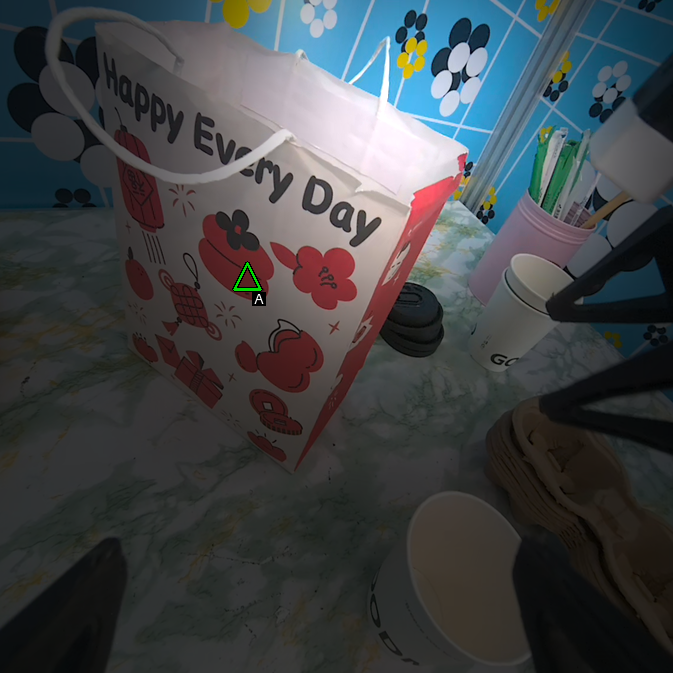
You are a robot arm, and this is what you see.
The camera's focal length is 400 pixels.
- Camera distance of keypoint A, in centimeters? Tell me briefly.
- Roughly 25.4 cm.
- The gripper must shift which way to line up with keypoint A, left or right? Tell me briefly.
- Left for keypoint A.
